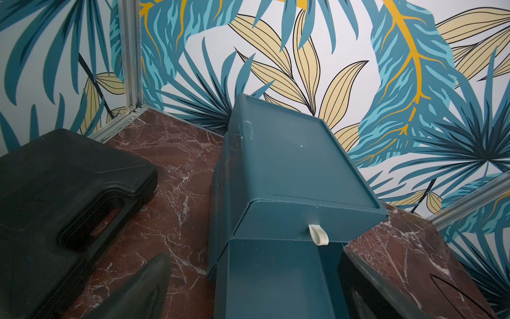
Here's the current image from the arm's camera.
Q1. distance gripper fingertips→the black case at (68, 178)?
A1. About 328 millimeters.

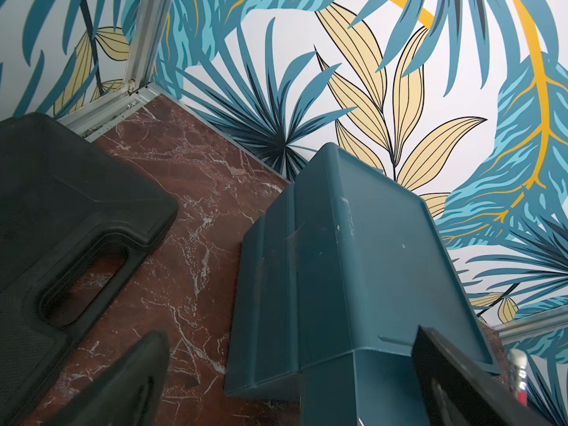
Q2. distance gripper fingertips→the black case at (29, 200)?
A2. About 285 millimeters.

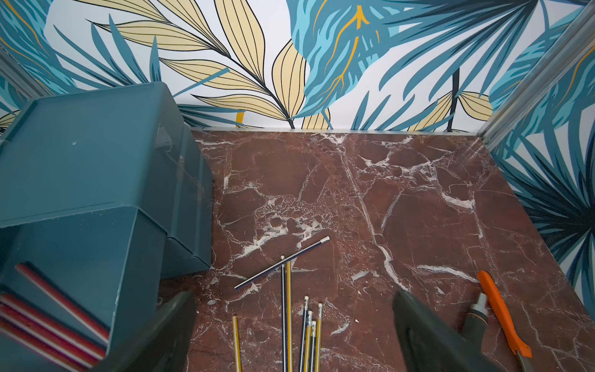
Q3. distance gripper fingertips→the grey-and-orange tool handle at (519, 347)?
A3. About 421 millimeters.

